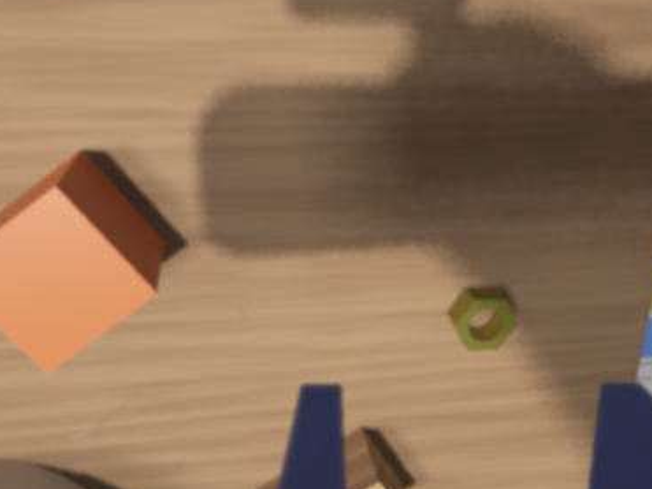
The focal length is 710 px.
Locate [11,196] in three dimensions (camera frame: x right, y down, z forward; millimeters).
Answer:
(-78, -12, 176)

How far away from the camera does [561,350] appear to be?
0.716 ft

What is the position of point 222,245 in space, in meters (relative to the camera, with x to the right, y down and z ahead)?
(-0.028, 0.000, 0.189)

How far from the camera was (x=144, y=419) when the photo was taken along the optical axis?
0.672 ft

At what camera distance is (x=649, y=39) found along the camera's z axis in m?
0.186

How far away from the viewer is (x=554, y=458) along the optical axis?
9.20 inches

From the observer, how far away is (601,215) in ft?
0.666

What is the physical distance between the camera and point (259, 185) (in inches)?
7.26

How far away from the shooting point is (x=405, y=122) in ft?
0.604

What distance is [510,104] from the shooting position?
0.612ft
